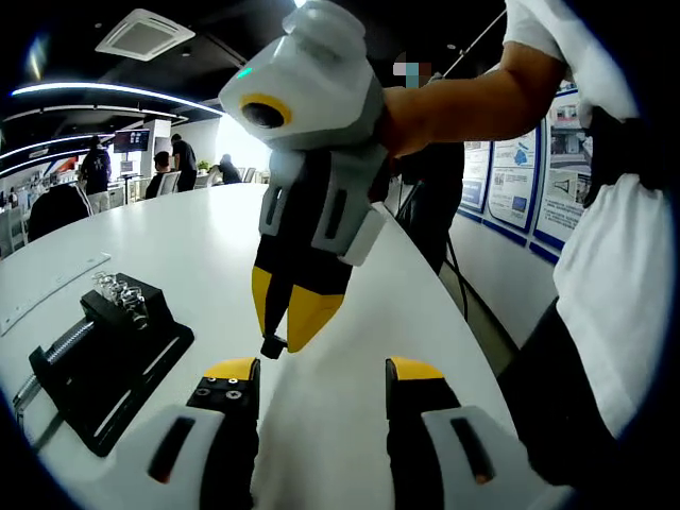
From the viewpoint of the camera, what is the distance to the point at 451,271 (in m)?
2.353

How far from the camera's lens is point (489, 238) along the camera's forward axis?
64.28 inches

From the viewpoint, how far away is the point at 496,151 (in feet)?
4.772

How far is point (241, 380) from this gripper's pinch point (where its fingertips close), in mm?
55

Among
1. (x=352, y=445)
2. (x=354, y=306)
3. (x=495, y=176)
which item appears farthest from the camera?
(x=495, y=176)

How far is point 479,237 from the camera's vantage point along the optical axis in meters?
1.790

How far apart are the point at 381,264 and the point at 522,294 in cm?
147.5

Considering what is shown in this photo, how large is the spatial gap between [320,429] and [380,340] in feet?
0.361

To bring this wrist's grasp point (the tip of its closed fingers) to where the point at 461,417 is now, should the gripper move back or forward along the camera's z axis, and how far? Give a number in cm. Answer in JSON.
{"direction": "back", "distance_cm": 6.7}

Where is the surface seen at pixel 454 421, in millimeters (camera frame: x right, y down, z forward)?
(39, 51, 48)

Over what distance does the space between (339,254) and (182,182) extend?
3250 mm

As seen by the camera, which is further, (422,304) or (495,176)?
(495,176)

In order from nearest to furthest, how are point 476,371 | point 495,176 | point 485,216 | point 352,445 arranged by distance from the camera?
point 352,445 < point 476,371 < point 495,176 < point 485,216

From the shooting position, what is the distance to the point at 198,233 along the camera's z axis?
1.456ft

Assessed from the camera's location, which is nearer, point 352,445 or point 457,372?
point 352,445

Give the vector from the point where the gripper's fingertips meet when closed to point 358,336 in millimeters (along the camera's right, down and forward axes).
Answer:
(23, 17, 91)

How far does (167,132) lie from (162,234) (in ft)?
20.957

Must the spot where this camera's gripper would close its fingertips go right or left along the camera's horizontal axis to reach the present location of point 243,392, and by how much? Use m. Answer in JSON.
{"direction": "left", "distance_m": 0.038}

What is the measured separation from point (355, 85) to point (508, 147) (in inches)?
82.10

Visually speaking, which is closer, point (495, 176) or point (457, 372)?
point (457, 372)

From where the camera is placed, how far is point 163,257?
309mm

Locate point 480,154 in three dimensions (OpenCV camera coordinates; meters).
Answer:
(1.536, -1.066, 1.741)

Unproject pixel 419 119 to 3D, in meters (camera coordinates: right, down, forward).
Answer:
(0.062, -0.098, 0.128)

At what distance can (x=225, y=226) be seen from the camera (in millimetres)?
504

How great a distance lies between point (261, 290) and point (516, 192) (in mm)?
1913

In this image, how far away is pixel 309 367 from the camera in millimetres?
165

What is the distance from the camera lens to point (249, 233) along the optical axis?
47.5 cm
